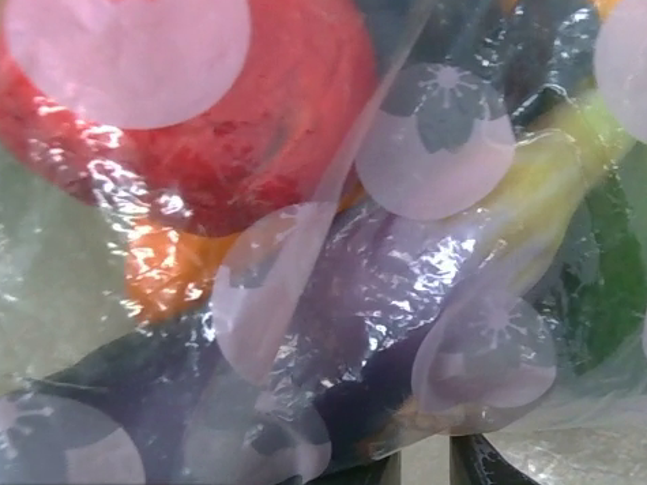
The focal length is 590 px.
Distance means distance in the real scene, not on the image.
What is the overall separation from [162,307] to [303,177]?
28 millimetres

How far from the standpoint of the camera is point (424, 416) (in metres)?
0.101

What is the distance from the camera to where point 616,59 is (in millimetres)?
96

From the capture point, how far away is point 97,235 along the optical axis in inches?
3.55

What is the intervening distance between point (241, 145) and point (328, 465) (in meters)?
0.054

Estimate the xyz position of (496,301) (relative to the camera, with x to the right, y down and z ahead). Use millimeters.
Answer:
(29, 10, 96)

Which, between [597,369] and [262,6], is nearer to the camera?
[262,6]

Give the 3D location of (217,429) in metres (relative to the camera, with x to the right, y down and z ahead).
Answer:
(-0.016, 0.028, 0.092)

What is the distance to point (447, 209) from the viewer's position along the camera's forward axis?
9.4cm

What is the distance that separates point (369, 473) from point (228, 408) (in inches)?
1.00

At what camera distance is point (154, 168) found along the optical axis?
8.6cm

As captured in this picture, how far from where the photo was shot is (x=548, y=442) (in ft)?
0.559

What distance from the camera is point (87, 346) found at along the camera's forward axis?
9.1 cm

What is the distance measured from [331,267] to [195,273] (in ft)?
0.067

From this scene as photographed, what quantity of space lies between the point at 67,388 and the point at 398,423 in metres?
0.051

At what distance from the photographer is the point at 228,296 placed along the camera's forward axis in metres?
0.088

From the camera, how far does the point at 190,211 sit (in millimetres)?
88

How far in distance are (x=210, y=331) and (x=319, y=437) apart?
0.086ft

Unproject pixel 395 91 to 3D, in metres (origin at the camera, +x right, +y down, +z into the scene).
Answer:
(0.012, -0.024, 0.094)

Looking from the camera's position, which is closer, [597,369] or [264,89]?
[264,89]
